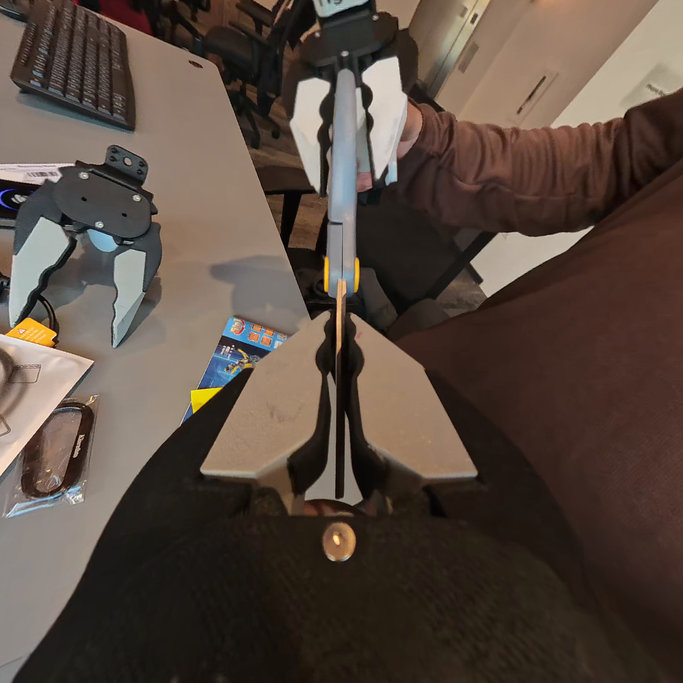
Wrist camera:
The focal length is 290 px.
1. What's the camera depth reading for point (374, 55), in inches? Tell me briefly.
Roughly 7.9 inches.
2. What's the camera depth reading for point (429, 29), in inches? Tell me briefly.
Roughly 168.8 inches.
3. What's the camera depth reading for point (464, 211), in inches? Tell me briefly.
Roughly 13.6 inches.
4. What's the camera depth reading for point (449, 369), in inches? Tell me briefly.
Roughly 11.5 inches.
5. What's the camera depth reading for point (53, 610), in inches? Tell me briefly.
Roughly 7.5 inches.
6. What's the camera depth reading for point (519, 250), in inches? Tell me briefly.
Roughly 90.0 inches.
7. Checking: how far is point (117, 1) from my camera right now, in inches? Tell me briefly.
79.3 inches.
